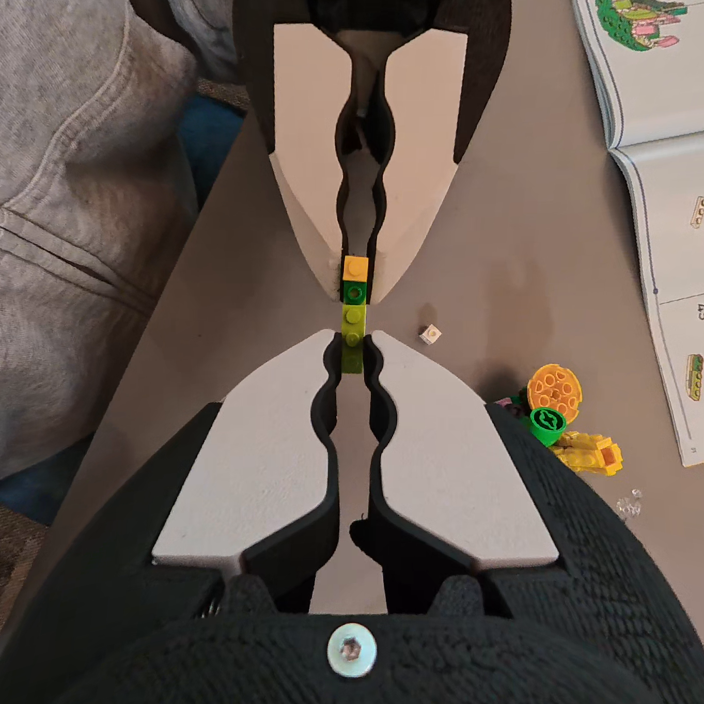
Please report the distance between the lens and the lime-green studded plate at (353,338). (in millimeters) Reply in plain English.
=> The picture puts the lime-green studded plate at (353,338) at a depth of 139 mm.
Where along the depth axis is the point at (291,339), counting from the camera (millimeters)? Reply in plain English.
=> The point at (291,339) lies at roughly 237 mm from the camera.
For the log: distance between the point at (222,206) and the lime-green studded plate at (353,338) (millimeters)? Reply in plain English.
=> In the real scene, the point at (222,206) and the lime-green studded plate at (353,338) are separated by 147 mm, point to point.
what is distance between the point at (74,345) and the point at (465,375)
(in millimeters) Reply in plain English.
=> The real-world distance between the point at (74,345) and the point at (465,375) is approximately 223 mm.
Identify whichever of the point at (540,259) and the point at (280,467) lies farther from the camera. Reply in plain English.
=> Comparing how far the point at (540,259) and the point at (280,467) are from the camera, the farther is the point at (540,259).
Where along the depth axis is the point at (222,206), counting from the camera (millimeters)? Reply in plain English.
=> The z-distance from the camera to the point at (222,206) is 240 mm.
